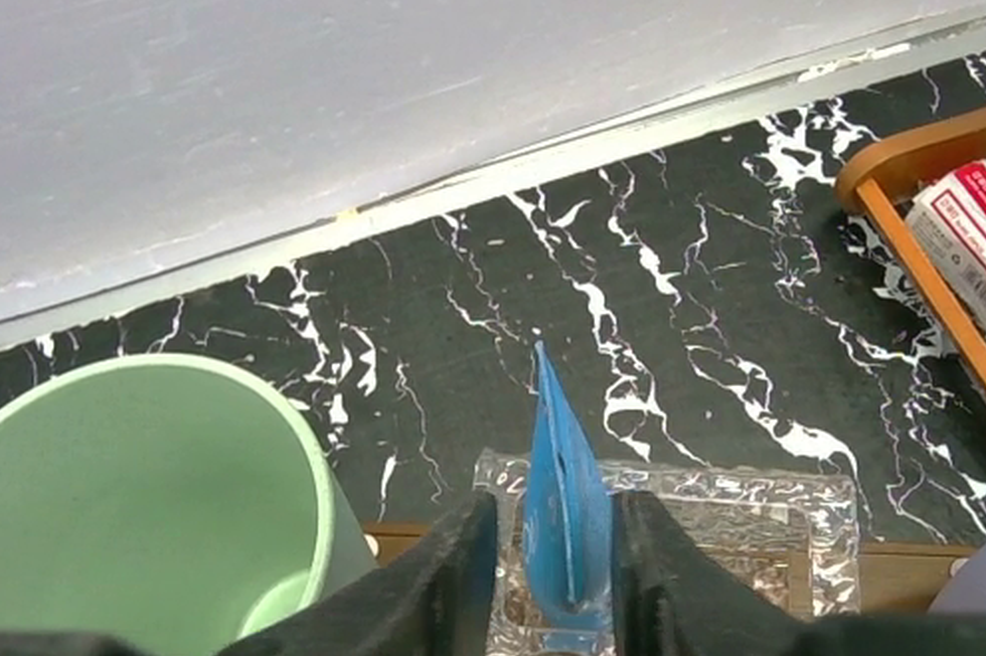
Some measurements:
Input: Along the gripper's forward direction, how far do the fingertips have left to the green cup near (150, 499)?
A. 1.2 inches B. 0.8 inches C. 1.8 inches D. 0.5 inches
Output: A. 1.2 inches
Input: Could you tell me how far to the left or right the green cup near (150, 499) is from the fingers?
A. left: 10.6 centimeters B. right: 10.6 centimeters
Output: A. left: 10.6 centimeters
